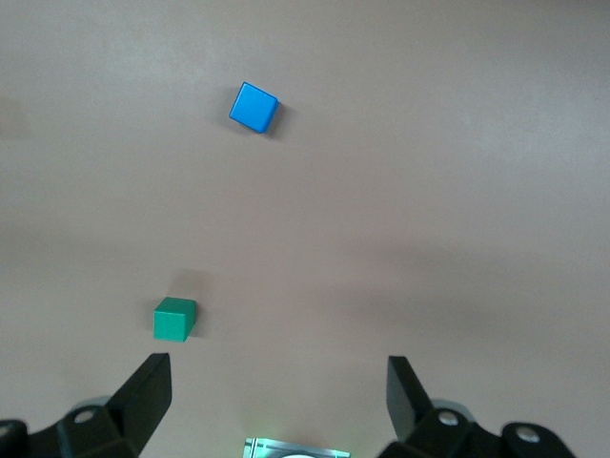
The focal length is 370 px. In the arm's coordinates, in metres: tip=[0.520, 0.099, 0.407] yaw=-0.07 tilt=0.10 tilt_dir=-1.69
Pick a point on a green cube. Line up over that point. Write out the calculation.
Green cube: at (174, 314)
Going straight down, the gripper lands at: (298, 211)
Error right in the image ≈ -0.190 m
Error up in the image ≈ -0.148 m
Image right, in the arm's axes = (cos(yaw), sin(yaw)) = (cos(-0.07), sin(-0.07)) = (0.998, -0.070)
Image up, in the arm's axes = (-sin(yaw), cos(yaw)) = (0.070, 0.998)
Move = error right × image right + error up × image up = -0.190 × (0.998, -0.070) + (-0.148) × (0.070, 0.998) = (-0.200, -0.134) m
New position = tip + move = (0.520, 0.099) + (-0.200, -0.134) = (0.320, -0.035) m
Distance to move = √((-0.200)² + (-0.134)²) = 0.241 m
Lined up already (within 0.02 m)? 0.241 ≥ 0.02, so no
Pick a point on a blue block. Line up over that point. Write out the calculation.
Blue block: at (253, 110)
Going straight down, the gripper lands at: (298, 211)
Error right in the image ≈ -0.056 m
Error up in the image ≈ 0.144 m
Image right, in the arm's axes = (cos(yaw), sin(yaw)) = (cos(-0.07), sin(-0.07)) = (0.998, -0.070)
Image up, in the arm's axes = (-sin(yaw), cos(yaw)) = (0.070, 0.998)
Move = error right × image right + error up × image up = -0.056 × (0.998, -0.070) + 0.144 × (0.070, 0.998) = (-0.046, 0.148) m
New position = tip + move = (0.520, 0.099) + (-0.046, 0.148) = (0.474, 0.247) m
Distance to move = √((-0.046)² + 0.148²) = 0.155 m
Lined up already (within 0.02 m)? 0.155 ≥ 0.02, so no
